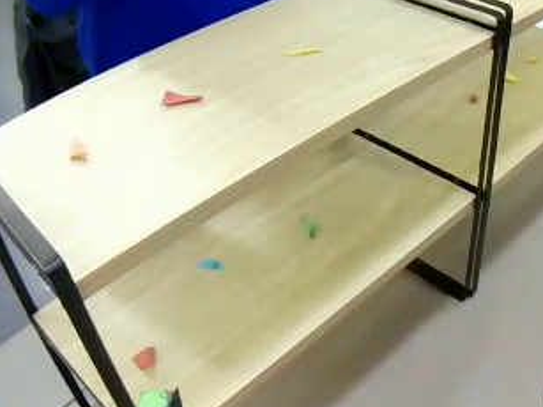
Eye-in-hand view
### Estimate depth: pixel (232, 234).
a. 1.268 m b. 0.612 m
b

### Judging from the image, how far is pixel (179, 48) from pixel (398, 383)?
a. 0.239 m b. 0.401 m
b

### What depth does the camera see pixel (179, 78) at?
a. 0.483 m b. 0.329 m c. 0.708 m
a

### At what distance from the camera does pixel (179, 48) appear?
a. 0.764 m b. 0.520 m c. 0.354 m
b

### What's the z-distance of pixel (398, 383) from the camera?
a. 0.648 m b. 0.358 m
a

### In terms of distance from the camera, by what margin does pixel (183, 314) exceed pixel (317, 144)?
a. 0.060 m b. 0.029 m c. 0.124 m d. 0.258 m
c

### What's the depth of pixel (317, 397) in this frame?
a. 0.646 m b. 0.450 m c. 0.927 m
a

